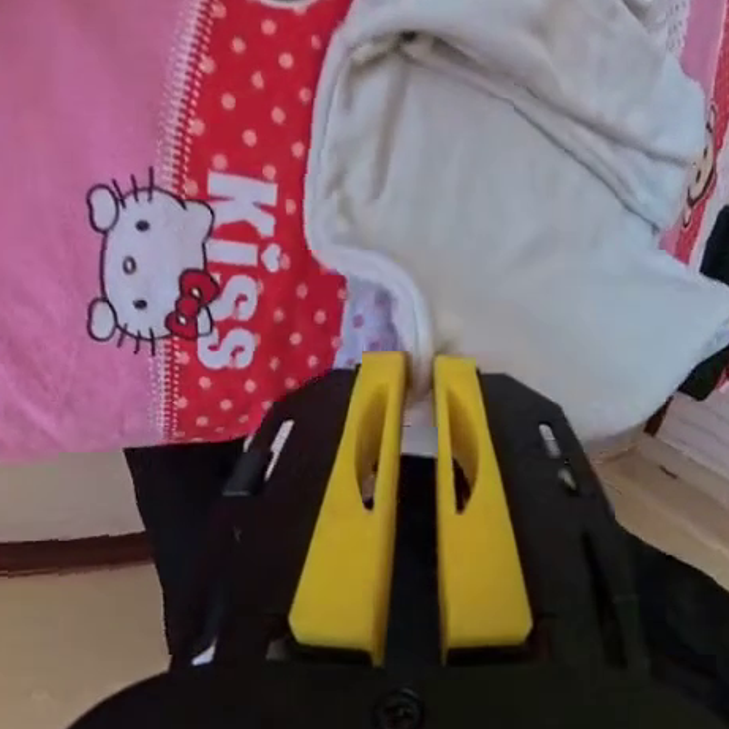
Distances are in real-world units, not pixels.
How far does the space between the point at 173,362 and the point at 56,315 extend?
6.5 cm

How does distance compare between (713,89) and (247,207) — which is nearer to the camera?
(247,207)

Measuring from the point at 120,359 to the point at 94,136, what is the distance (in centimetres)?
10.6

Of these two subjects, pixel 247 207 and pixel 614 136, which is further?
pixel 614 136

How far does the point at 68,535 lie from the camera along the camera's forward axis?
83.9cm

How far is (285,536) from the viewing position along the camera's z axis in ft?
0.248

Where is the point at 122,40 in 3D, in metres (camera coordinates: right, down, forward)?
(-0.112, -0.141, 0.151)

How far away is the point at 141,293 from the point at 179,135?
2.98 inches

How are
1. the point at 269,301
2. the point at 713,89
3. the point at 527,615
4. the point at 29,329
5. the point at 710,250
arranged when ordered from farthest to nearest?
the point at 710,250 > the point at 713,89 > the point at 269,301 > the point at 29,329 > the point at 527,615

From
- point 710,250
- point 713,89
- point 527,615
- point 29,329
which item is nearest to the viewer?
point 527,615

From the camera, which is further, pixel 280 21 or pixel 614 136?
pixel 614 136

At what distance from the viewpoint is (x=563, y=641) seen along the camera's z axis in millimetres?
55

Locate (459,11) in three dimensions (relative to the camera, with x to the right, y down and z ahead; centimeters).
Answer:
(4.4, -18.7, 18.9)

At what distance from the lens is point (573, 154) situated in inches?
11.63

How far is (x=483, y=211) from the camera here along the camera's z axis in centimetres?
27.2

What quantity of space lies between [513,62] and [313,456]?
260 mm

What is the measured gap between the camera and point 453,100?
0.781 feet

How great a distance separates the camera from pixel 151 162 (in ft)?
0.587

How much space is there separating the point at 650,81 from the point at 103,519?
1177 mm

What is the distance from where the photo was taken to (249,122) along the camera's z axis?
7.69 inches

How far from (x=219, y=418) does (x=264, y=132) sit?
6.33 inches

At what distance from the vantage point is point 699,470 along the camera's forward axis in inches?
84.74

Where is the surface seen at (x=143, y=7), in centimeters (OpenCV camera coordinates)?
(-10.5, -15.8, 14.9)
